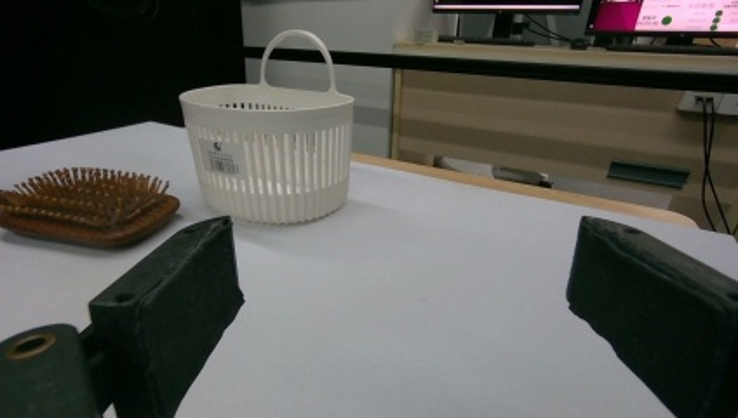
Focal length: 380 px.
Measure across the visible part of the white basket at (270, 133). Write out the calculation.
True span ~ 14.3 cm
Edges: (192, 151), (352, 112)
Span in pixels = sqrt((352 - 192)**2 + (151 - 112)**2) = 165 px
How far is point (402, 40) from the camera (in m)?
1.475
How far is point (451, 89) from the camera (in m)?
1.407
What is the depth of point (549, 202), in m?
0.394
